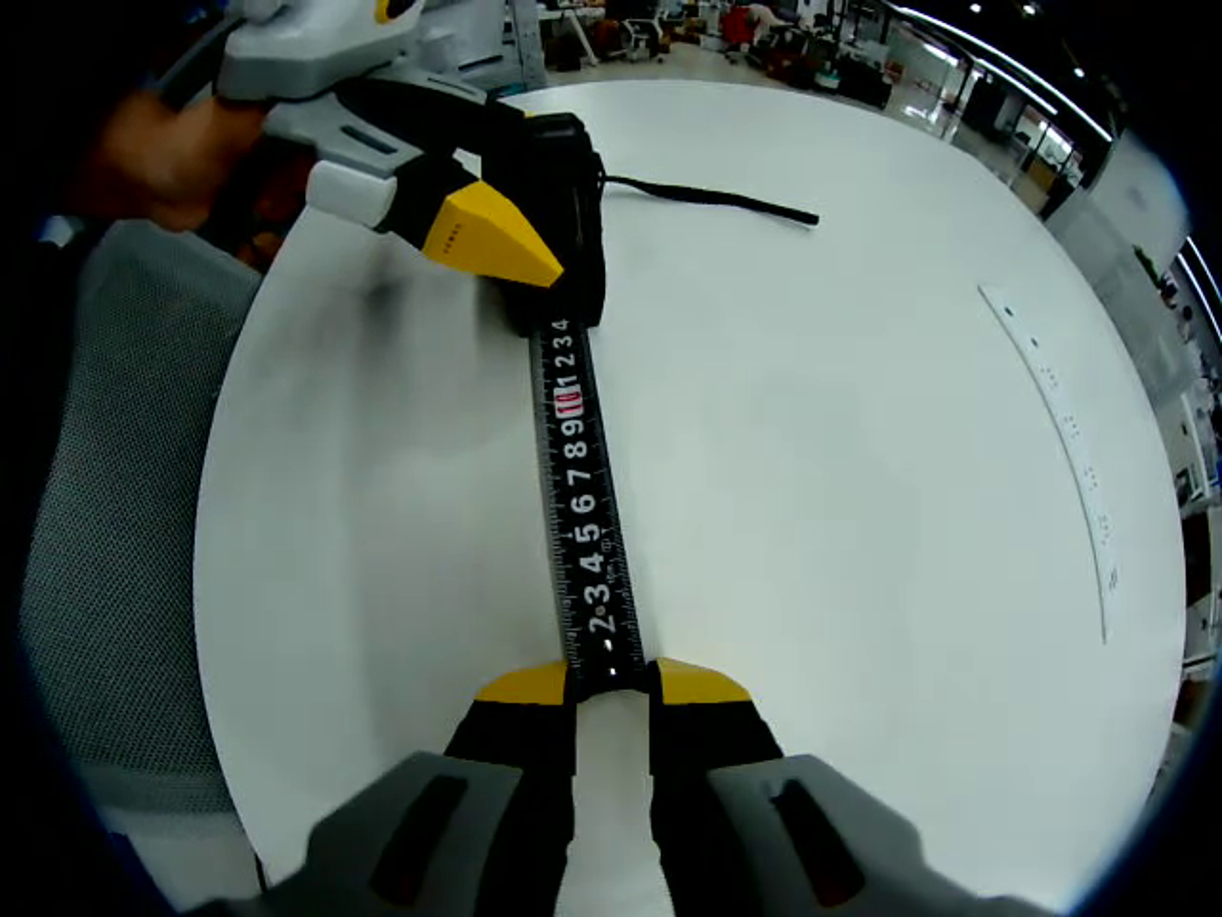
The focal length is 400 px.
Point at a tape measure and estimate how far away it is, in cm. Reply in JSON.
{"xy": [596, 610], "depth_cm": 11.5}
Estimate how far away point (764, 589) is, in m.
0.13
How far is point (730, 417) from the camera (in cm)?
15.6
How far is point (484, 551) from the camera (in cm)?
14.1
